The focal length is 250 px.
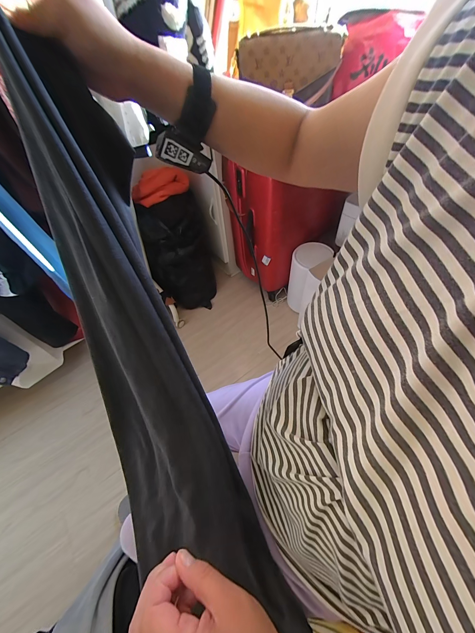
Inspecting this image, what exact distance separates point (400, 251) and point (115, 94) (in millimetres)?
337

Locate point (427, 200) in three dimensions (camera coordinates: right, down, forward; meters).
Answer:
(0.122, -0.075, 0.161)

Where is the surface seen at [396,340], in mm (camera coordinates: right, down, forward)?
(107, 16, 168)

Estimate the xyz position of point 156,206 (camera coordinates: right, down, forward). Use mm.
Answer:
(-333, -453, 1034)

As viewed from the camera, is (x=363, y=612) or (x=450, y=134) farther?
(x=363, y=612)

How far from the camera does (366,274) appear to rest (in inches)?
7.74

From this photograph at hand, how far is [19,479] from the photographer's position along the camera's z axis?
91.8 centimetres

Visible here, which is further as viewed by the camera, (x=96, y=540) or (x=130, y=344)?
(x=96, y=540)

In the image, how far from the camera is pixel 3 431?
1.001 metres

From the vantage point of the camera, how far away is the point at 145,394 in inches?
12.11

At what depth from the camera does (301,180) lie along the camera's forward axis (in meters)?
0.346

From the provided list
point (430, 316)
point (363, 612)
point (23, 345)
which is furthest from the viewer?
point (23, 345)

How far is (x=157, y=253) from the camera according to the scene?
3.581ft

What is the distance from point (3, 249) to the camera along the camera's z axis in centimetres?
62.5

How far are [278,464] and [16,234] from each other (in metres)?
0.786

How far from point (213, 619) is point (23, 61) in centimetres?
48.3

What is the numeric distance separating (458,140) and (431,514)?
0.724ft

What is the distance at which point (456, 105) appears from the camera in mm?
153

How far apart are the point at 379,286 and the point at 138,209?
106.5 centimetres

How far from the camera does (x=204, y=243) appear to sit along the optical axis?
1208 millimetres

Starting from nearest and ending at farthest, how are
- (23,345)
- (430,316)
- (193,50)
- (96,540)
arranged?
(430,316) → (193,50) → (96,540) → (23,345)

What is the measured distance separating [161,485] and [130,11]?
94.8 centimetres

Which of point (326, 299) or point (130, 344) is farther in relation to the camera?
point (130, 344)
